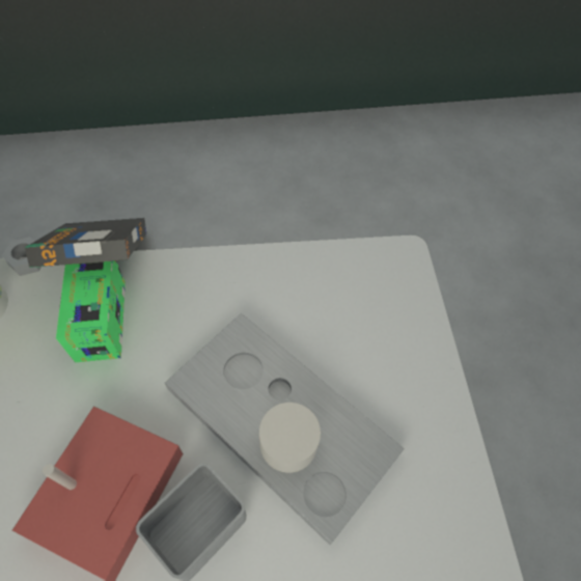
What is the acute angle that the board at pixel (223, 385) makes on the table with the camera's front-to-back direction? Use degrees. ~51°.
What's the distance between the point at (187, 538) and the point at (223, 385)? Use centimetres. ~12 centimetres.
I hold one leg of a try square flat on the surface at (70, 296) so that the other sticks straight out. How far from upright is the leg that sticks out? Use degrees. ~0°.
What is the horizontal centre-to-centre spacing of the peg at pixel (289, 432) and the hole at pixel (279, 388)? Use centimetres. ~5 centimetres.
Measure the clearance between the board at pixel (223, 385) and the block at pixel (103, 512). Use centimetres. ~3 centimetres.
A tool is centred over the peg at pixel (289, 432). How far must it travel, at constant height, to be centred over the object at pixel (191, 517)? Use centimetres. ~9 centimetres.
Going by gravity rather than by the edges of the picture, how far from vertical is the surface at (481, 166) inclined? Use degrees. ~90°.
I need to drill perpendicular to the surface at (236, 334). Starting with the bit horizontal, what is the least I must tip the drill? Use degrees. ~90°.
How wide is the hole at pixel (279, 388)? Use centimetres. ~2 centimetres.
